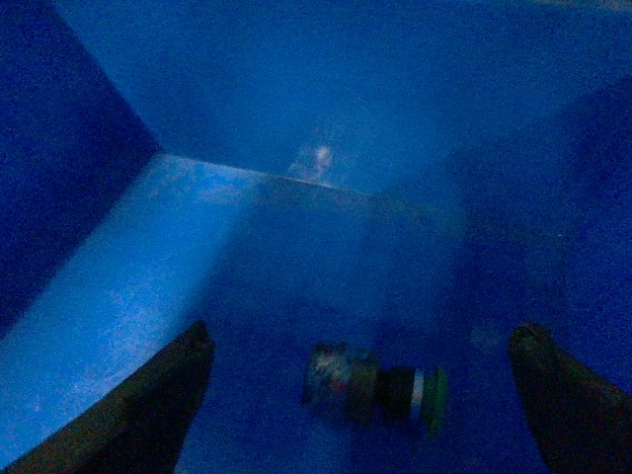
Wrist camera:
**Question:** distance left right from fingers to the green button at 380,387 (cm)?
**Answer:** Approximately 2.3 cm to the right.

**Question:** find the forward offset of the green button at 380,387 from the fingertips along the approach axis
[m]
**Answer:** 0.083 m or so.

